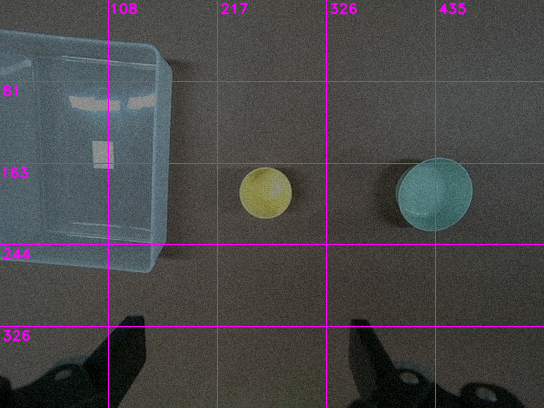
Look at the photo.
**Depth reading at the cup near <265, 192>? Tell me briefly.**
Roughly 23.4 inches from the viewpoint.

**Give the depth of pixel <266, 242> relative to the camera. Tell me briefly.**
24.3 inches, roughly.

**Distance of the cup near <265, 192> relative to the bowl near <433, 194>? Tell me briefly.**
Estimated: 11.4 inches.

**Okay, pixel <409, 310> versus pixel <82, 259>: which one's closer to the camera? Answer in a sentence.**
It's pixel <82, 259>.

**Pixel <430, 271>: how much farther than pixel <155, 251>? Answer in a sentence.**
The gap is 3.4 inches.

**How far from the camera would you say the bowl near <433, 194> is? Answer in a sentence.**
It's roughly 23.7 inches from the lens.

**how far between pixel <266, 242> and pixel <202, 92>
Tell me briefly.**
Roughly 10.8 inches in a straight line.

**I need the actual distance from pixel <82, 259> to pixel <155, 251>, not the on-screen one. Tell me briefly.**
Looks like 4.5 inches.

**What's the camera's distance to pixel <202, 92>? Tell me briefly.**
Somewhere near 22.2 inches.

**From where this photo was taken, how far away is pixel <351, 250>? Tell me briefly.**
Depth: 24.5 inches.

